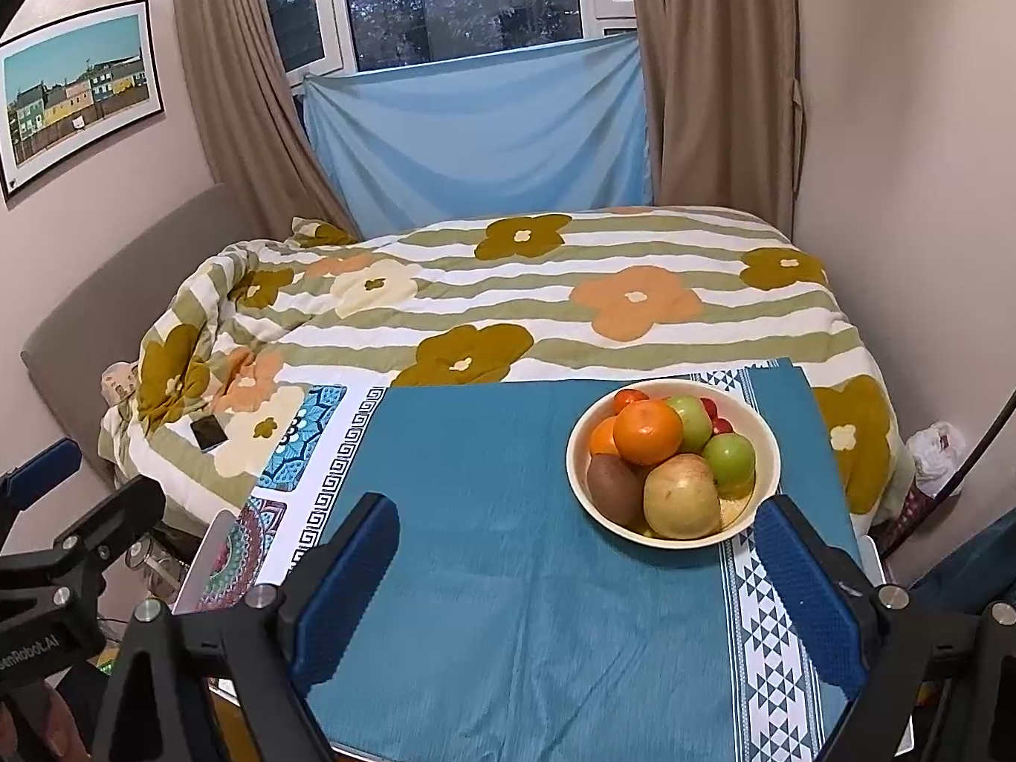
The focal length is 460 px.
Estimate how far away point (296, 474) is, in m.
0.462
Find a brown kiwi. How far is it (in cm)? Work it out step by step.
Pixel: (613, 485)
Endpoints: (614, 455), (615, 523)
Apparent size = √((615 - 614)² + (523 - 455)²) = 68 px
Real size ≈ 5.7 cm
Depth = focal length × real size / apparent size = 460 × 5.7 / 68 = 38.6 cm
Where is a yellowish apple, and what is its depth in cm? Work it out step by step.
Pixel: (681, 496)
Endpoints: (643, 510), (716, 488)
Apparent size = √((716 - 643)² + (510 - 488)²) = 76 px
Real size ≈ 5.9 cm
Depth = focal length × real size / apparent size = 460 × 5.9 / 76 = 35.7 cm
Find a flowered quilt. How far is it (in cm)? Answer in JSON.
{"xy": [542, 305], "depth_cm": 100.7}
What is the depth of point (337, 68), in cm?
125.5
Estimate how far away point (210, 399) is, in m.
0.870
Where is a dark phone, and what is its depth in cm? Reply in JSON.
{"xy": [209, 435], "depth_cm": 78.3}
